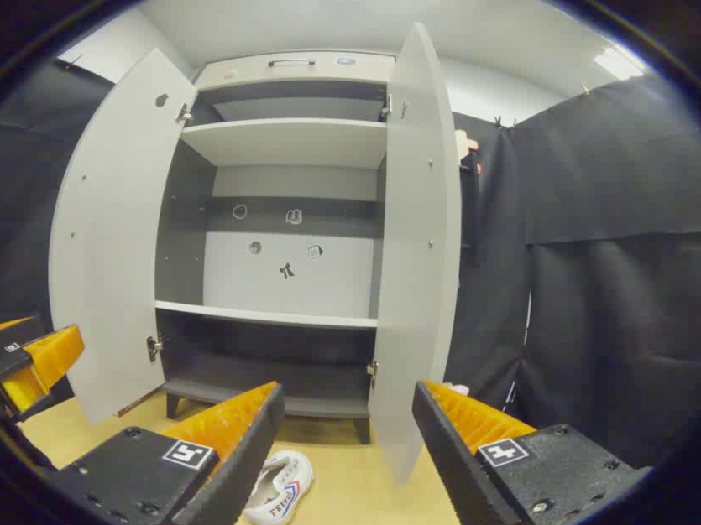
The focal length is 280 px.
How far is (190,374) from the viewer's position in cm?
50.1

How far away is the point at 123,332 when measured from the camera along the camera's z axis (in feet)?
1.10

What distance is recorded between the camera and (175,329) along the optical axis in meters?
0.53

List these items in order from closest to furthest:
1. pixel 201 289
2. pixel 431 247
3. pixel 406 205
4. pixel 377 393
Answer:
pixel 431 247
pixel 406 205
pixel 377 393
pixel 201 289

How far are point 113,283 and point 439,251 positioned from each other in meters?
0.49

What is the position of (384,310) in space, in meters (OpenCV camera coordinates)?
(0.055, 0.088, 0.425)

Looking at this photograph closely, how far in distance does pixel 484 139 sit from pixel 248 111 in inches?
41.25

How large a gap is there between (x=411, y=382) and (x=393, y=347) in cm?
9.2

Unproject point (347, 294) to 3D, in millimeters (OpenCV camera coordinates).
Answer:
(-9, 102, 745)

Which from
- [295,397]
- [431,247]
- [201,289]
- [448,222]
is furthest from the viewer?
[201,289]

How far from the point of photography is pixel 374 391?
1.362ft

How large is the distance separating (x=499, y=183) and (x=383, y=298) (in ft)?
3.21

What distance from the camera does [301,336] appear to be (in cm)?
71.4

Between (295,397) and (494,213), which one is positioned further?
(494,213)

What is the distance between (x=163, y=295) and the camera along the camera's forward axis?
491 mm

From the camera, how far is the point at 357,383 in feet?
1.86

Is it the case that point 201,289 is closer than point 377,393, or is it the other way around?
point 377,393

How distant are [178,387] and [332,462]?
1.221 ft

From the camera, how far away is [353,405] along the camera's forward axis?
0.46 m

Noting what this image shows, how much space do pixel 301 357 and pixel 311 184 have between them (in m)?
0.57

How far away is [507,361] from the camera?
96.9cm

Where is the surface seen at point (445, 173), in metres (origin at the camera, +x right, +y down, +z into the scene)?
(0.088, -0.096, 0.228)

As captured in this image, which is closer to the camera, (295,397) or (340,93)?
(295,397)
